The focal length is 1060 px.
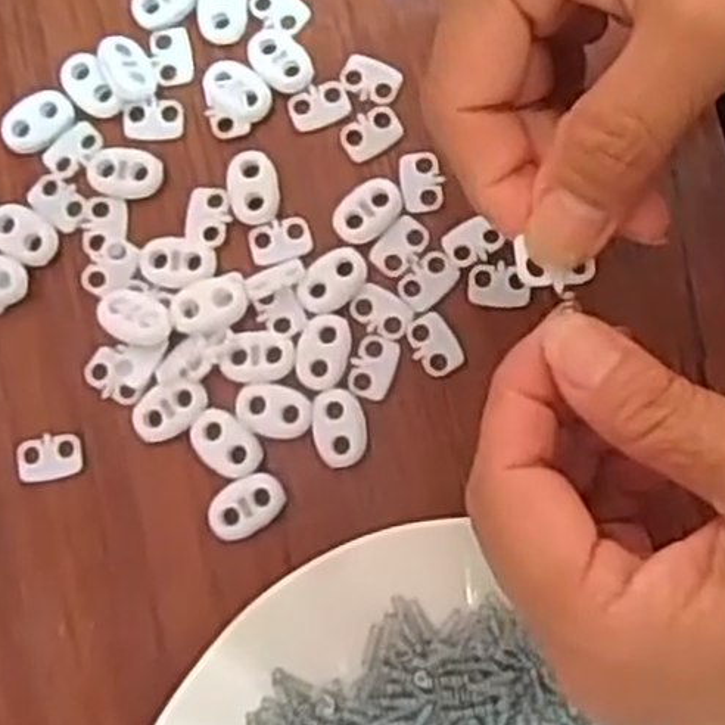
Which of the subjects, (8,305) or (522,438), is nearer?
(522,438)

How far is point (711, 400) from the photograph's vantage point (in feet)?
0.702

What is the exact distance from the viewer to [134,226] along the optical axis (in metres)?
0.329

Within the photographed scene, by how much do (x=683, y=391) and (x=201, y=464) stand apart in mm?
155

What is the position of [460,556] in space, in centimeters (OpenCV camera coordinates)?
(2.7, 5.2, 29.2)

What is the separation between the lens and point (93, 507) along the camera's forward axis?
0.325 m

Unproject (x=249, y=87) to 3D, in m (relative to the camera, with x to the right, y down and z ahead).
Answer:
(-0.035, -0.085, 0.326)

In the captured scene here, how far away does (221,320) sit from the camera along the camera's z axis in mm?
319

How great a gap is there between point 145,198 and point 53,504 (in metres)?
0.095

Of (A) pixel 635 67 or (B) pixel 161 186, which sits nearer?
(A) pixel 635 67

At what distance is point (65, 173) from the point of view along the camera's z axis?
332 millimetres

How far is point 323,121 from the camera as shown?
1.074 ft

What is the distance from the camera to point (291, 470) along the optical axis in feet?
1.043

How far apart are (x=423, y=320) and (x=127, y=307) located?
88 millimetres

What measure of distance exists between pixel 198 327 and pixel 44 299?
0.050 m

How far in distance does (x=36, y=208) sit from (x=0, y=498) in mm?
87

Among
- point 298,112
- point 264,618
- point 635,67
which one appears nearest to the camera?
point 635,67

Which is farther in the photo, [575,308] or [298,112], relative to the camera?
[298,112]

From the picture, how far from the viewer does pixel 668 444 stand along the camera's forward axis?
21.4 cm

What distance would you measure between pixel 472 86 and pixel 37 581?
199 millimetres

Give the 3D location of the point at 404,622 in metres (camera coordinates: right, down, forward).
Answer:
(0.012, 0.071, 0.301)

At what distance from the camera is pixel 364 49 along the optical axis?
12.92 inches

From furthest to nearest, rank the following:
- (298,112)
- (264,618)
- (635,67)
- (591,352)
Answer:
(298,112) > (264,618) > (591,352) > (635,67)
